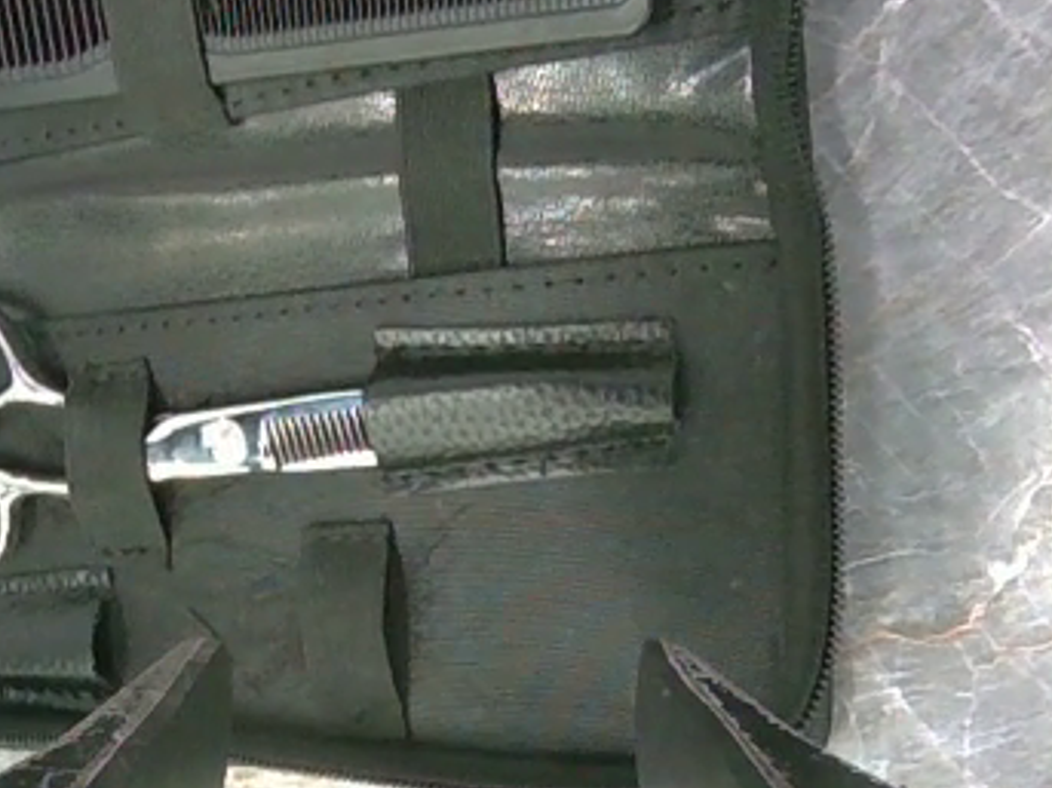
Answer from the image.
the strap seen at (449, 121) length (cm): 3
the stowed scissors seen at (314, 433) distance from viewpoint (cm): 22
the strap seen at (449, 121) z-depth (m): 0.20
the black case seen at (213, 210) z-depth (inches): 9
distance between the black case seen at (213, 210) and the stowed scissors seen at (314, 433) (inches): 2
